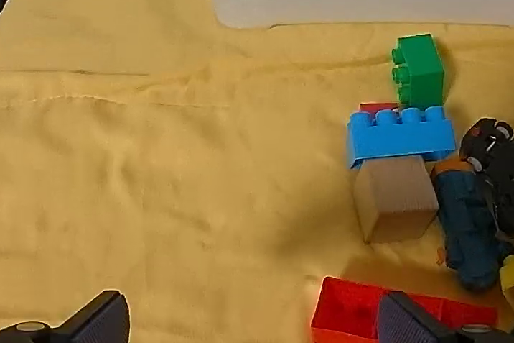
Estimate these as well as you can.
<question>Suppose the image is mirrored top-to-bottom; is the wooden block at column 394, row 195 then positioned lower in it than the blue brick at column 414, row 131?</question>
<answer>No</answer>
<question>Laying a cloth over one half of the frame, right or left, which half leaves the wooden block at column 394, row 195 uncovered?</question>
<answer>Left</answer>
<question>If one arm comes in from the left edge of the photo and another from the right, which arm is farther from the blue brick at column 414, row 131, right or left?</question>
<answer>Left</answer>
